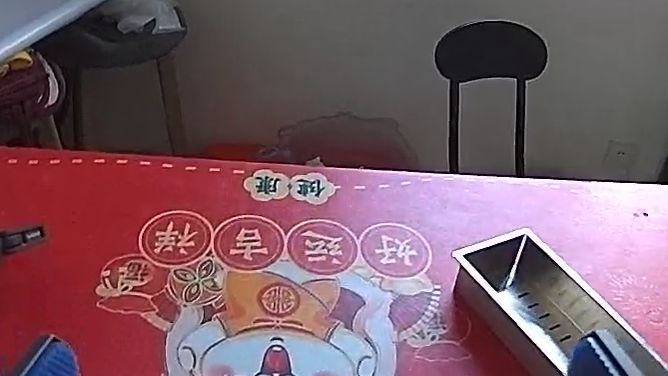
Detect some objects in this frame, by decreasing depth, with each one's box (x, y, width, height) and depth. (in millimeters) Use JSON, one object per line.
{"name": "black chair", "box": [434, 21, 114, 155], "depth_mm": 1142}
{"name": "black chair", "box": [37, 7, 152, 148], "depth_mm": 1045}

